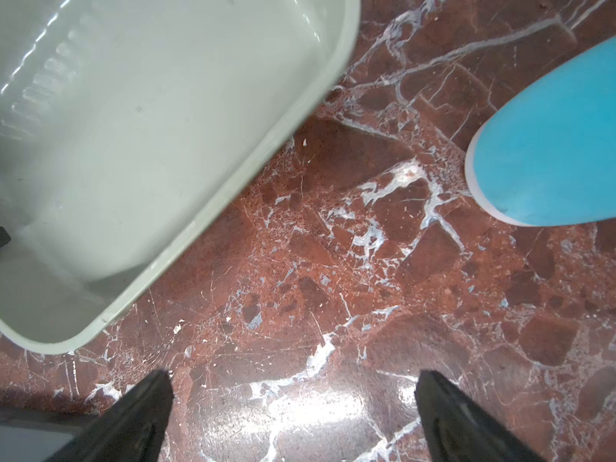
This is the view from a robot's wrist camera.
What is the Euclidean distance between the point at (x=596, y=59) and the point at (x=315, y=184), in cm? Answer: 16.0
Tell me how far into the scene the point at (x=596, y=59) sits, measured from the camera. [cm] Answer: 11.8
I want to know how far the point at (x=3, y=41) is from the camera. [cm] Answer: 21.8
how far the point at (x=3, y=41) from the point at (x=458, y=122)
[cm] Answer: 39.9
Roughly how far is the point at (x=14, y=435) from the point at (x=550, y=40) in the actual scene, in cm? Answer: 54.9
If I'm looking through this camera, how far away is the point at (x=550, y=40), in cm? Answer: 20.1
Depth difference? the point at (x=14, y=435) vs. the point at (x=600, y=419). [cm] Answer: 3.6
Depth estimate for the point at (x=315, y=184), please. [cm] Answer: 22.1
